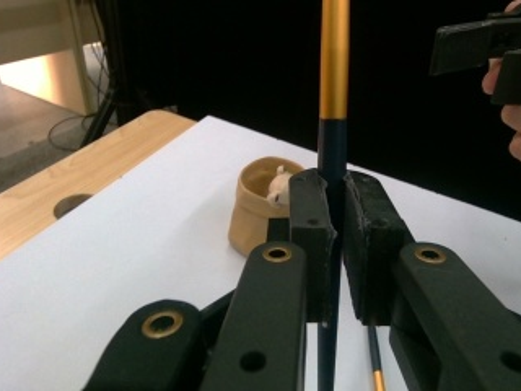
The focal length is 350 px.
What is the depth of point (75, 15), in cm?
151.6
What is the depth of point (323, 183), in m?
0.100
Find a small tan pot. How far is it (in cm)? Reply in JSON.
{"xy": [251, 212], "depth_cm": 32.6}
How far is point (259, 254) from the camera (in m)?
0.073
